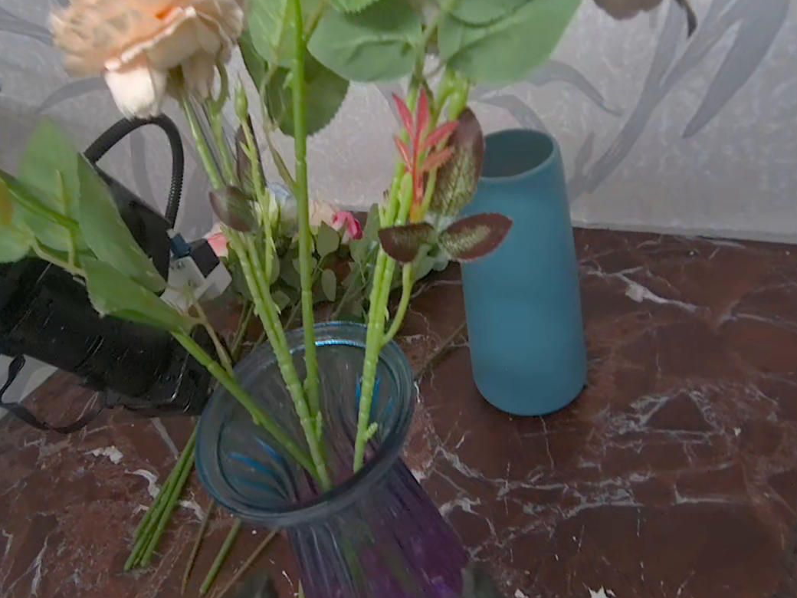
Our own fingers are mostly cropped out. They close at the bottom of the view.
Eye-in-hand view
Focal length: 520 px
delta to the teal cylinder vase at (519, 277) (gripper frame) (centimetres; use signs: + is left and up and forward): [-11.9, -7.0, 27.5]
